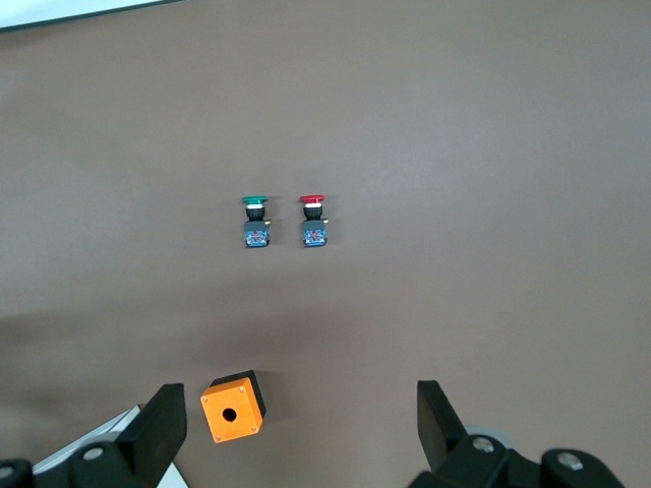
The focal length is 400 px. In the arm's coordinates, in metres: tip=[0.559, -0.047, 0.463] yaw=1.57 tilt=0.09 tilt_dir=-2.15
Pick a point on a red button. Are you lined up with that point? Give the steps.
Red button: pixel (313, 225)
Where the gripper would land: (340, 262)
Offset right in the image ≈ -0.038 m
Offset up in the image ≈ 0.061 m
Image right, in the arm's axes = (cos(yaw), sin(yaw)) = (cos(1.57), sin(1.57)) = (0.001, 1.000)
Image up, in the arm's axes = (-sin(yaw), cos(yaw)) = (-1.000, 0.001)
Move = offset right × image right + offset up × image up = -0.038 × (0.001, 1.000) + 0.061 × (-1.000, 0.001) = (-0.061, -0.038) m
Target = tip + move = (0.559, -0.047) + (-0.061, -0.038) = (0.498, -0.085) m
Distance to move = √((-0.061)² + (-0.038)²) = 0.072 m
Lined up (within 0.02 m)? 0.072 ≥ 0.02, so no
